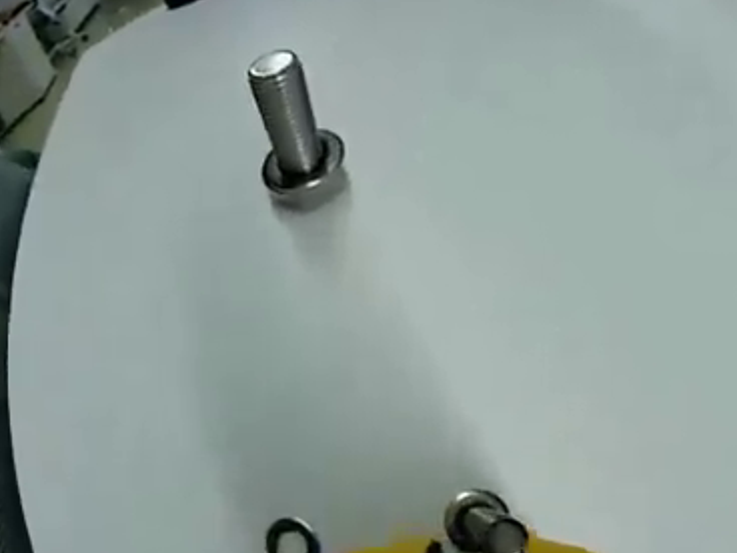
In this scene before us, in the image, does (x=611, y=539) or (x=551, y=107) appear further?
(x=551, y=107)

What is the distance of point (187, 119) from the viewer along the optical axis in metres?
0.243

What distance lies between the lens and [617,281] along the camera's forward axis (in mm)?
148

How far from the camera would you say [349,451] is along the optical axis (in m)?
0.132

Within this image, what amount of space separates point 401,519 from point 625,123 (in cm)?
22.5

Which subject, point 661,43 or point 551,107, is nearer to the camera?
point 551,107

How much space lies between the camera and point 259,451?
136 mm

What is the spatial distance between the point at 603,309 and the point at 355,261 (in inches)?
3.87

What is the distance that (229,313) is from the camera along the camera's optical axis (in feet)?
0.543

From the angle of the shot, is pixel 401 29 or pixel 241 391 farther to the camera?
pixel 401 29

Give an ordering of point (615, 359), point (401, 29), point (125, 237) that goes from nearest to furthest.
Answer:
1. point (615, 359)
2. point (125, 237)
3. point (401, 29)

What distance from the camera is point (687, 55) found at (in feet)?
0.783

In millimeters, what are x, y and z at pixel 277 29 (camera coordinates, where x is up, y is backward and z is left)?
(196, -291, 81)

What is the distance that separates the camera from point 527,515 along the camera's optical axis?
112 mm

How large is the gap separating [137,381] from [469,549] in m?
0.145

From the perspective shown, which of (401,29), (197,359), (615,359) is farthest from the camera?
(401,29)

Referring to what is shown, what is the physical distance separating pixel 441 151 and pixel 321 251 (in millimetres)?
74

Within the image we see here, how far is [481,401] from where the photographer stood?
133 mm

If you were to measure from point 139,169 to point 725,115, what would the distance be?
376 mm

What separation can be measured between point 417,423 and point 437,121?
5.80 inches

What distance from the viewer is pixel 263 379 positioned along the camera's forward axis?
0.490 feet

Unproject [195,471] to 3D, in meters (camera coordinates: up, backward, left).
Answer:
(-0.067, -0.136, 0.067)

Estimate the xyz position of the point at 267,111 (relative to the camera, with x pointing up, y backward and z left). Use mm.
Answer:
(63, -150, 40)
